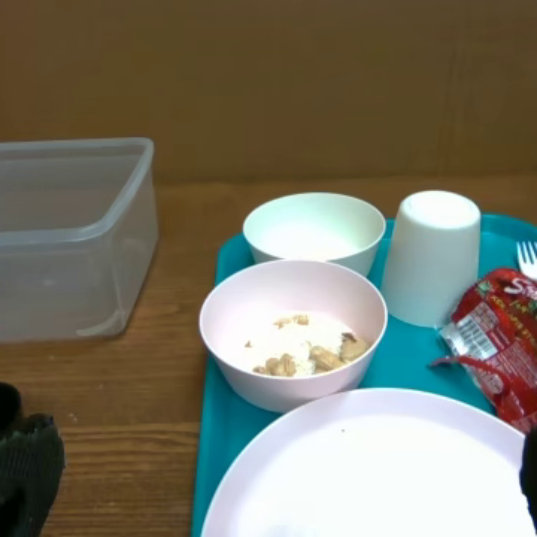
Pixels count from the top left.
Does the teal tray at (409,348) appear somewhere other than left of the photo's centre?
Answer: yes
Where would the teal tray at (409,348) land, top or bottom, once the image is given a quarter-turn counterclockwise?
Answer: top
